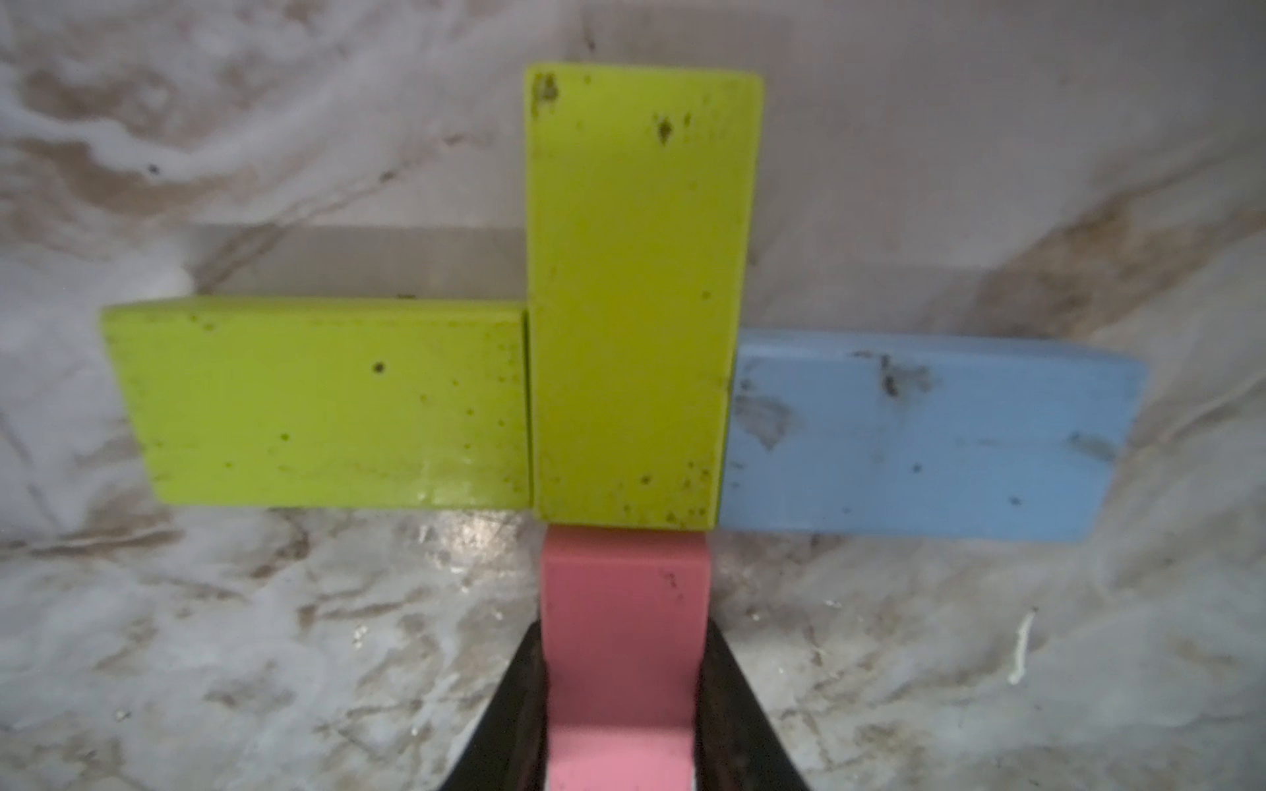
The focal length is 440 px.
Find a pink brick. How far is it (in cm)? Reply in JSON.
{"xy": [624, 589], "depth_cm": 7.3}
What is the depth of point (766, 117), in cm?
6.7
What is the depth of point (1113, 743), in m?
0.105
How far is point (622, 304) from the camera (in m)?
0.060
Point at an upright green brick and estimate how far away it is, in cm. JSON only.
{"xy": [641, 294], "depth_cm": 6.0}
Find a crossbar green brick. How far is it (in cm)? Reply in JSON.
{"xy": [321, 403], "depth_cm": 6.5}
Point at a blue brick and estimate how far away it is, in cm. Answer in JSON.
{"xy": [926, 438], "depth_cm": 6.7}
